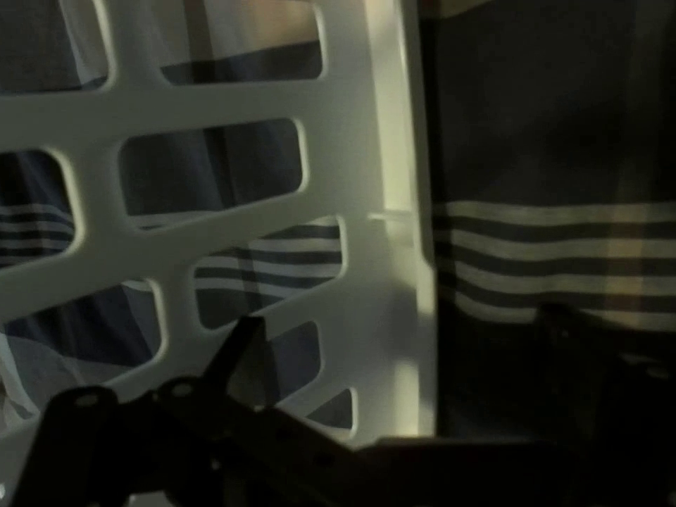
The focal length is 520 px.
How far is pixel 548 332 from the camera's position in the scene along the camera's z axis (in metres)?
0.155

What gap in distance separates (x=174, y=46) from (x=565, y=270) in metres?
0.169

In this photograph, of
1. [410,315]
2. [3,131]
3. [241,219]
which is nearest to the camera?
[3,131]

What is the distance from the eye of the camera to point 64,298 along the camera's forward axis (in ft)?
0.358

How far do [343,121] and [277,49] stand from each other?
0.042 metres

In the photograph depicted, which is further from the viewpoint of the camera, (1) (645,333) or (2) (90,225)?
(1) (645,333)

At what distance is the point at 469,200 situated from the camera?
17.4cm

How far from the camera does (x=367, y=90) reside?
0.180 meters

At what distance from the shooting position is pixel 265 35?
189 mm

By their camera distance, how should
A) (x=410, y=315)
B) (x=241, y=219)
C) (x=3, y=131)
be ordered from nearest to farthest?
(x=3, y=131) → (x=241, y=219) → (x=410, y=315)

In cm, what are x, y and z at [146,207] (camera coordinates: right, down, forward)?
(-9.0, -2.2, 23.7)

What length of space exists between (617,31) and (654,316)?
8.1cm

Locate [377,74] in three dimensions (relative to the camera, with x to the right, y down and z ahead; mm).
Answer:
(13, -60, 177)

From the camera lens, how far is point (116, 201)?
0.116 metres

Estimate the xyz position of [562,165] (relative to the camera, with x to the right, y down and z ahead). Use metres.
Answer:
(0.066, -0.026, 0.158)

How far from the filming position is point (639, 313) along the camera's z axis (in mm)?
159

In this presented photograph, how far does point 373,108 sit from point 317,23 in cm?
3.4

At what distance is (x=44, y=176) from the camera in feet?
0.858

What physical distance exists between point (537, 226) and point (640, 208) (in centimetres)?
2.7

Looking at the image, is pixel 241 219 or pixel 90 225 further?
pixel 241 219

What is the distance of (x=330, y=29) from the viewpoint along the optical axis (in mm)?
166

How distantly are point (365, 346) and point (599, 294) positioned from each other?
7.8cm

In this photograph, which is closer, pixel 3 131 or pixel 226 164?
pixel 3 131
